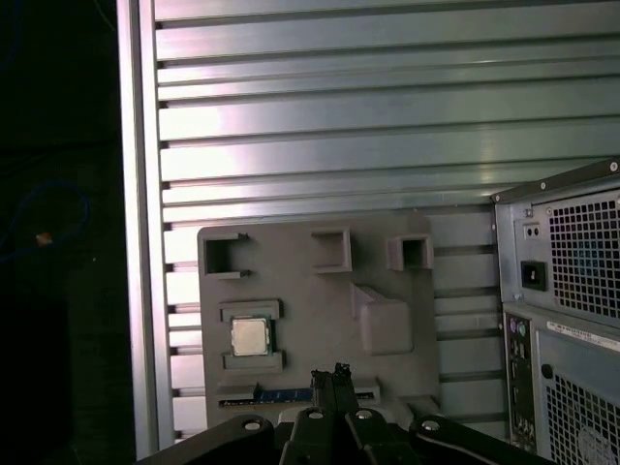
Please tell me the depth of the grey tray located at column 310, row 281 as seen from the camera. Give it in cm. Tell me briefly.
Maybe 35.9 cm.
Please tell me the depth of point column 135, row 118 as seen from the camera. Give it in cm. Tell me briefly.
Maybe 37.3 cm.
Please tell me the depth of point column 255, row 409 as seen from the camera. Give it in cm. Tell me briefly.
Maybe 35.3 cm.
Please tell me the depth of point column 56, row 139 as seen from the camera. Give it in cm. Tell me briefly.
Maybe 124.4 cm.
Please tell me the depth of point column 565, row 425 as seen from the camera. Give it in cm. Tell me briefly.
Maybe 27.3 cm.
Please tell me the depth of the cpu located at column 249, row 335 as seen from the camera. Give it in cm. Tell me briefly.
Maybe 34.5 cm.
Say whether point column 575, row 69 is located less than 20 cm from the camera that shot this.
no
